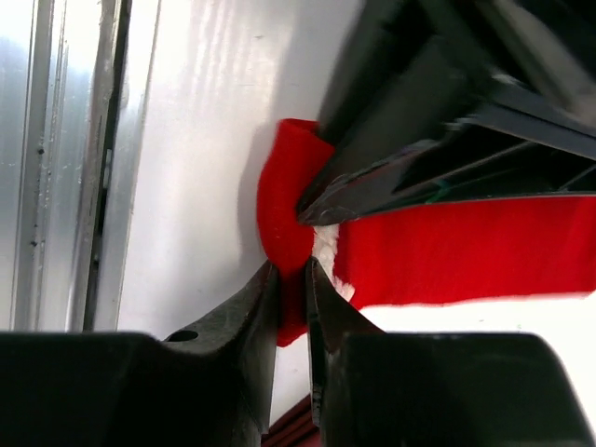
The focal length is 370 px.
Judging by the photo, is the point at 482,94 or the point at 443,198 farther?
the point at 443,198

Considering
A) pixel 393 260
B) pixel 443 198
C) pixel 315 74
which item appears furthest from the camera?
pixel 393 260

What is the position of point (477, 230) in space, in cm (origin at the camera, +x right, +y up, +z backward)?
(8.5, -0.4, -18.2)

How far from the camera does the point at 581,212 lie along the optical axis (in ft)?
0.630

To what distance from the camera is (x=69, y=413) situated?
0.030 meters

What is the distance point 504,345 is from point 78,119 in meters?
0.143

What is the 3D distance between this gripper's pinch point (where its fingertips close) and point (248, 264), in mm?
22

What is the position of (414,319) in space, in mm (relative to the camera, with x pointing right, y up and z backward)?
(57, -52, -192)

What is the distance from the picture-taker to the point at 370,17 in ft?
0.345

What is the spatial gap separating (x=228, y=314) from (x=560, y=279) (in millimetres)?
200

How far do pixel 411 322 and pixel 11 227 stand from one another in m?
0.179

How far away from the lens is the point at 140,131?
13.4 centimetres

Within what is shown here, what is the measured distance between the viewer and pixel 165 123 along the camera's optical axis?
5.34 inches

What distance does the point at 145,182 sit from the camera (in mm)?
139

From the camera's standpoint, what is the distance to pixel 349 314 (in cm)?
9.0

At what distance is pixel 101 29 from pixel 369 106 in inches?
3.69

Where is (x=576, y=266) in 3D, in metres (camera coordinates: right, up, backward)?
(0.153, -0.025, -0.204)

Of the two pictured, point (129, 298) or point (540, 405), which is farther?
point (129, 298)

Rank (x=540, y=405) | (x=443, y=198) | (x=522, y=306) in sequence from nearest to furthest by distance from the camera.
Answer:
(x=540, y=405) → (x=443, y=198) → (x=522, y=306)

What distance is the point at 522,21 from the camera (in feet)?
0.217

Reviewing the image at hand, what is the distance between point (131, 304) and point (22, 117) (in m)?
0.078

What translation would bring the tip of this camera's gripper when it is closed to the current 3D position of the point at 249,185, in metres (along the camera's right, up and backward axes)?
(-0.018, 0.033, -0.001)

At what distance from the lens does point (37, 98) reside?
12.1 centimetres

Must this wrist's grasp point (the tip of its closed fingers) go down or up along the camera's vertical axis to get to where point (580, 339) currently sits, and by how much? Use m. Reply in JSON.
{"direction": "down", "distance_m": 0.057}

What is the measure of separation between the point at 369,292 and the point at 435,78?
0.362ft

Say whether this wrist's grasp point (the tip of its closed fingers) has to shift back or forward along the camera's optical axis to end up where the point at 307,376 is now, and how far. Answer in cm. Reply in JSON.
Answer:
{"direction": "forward", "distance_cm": 3.3}

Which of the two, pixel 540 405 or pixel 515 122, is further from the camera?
pixel 515 122
